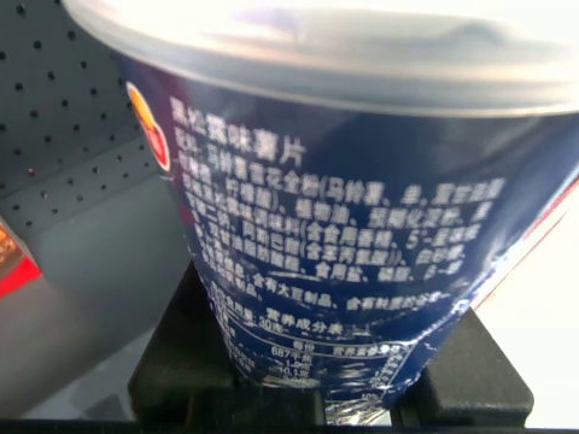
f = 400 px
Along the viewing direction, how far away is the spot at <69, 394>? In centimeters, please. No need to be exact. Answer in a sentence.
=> From the viewpoint of this photo, the spot at <69, 394> is 27 cm away.
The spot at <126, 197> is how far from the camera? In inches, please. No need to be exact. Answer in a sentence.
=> The depth of the spot at <126, 197> is 15 in.
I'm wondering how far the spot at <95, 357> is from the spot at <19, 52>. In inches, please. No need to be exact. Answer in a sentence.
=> As the crow flies, the spot at <19, 52> to the spot at <95, 357> is 9 in.
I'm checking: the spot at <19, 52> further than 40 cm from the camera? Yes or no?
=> no
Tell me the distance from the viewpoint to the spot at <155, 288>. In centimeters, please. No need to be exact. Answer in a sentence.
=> The z-distance from the camera to the spot at <155, 288> is 33 cm.
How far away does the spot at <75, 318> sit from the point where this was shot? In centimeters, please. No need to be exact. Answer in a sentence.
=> From the lens, the spot at <75, 318> is about 30 cm away.
